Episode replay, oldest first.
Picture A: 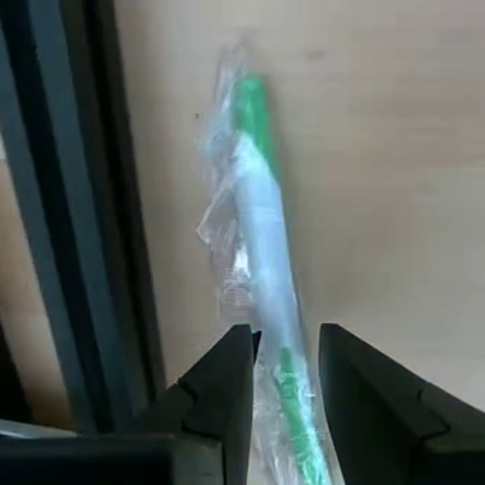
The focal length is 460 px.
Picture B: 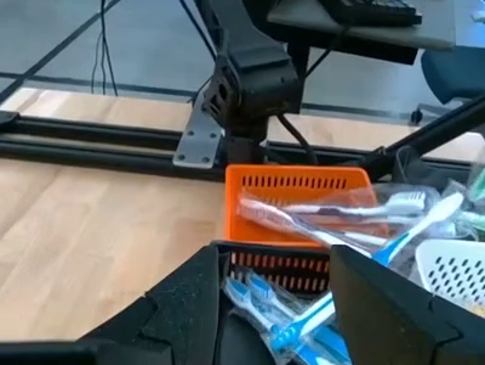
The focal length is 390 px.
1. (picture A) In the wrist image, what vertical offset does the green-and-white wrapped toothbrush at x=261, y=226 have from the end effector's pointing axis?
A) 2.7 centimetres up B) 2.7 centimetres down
A
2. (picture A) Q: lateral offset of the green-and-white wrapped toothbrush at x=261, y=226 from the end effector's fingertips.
0.5 centimetres to the left
